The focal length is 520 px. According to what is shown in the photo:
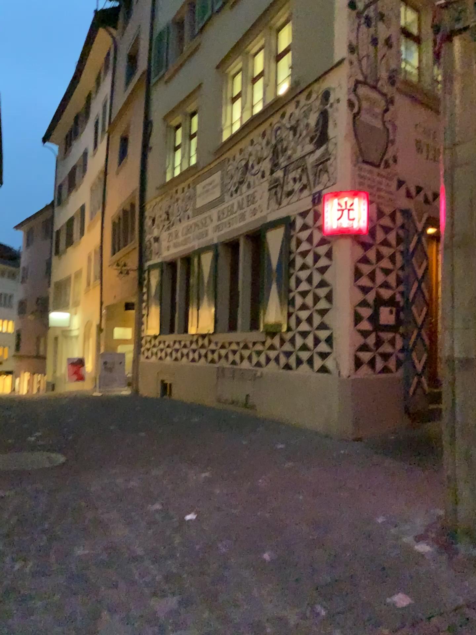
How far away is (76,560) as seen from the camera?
9.28ft

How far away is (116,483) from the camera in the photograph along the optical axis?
163 inches

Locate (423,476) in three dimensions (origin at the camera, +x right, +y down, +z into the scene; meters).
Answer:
(1.54, 1.37, 4.34)

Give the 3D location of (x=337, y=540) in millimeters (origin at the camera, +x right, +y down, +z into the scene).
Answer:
(606, 1392, 3176)

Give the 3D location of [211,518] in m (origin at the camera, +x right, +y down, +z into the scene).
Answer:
(-0.18, 1.39, 3.50)

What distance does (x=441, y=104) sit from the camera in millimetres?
3508

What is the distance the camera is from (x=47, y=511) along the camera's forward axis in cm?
351

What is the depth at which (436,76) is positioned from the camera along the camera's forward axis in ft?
11.5

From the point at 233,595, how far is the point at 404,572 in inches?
37.2

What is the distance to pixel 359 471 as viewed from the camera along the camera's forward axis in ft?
14.8

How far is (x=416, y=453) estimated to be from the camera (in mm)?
4945

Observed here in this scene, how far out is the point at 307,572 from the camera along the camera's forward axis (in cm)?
280

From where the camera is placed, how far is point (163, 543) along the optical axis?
3.10 metres

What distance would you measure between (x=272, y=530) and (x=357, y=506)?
75cm
